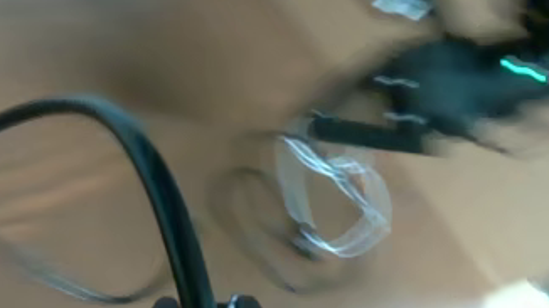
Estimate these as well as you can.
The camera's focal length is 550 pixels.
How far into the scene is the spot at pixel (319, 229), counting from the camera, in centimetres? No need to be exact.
It's roughly 68 centimetres from the lens.
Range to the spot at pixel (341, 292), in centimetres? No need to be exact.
Around 65 centimetres.
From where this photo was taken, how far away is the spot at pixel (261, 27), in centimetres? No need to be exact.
Maybe 85 centimetres.
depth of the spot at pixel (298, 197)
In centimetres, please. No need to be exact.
That's 68 centimetres.
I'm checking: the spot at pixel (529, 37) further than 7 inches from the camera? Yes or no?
Yes
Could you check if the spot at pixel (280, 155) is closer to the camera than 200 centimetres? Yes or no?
Yes
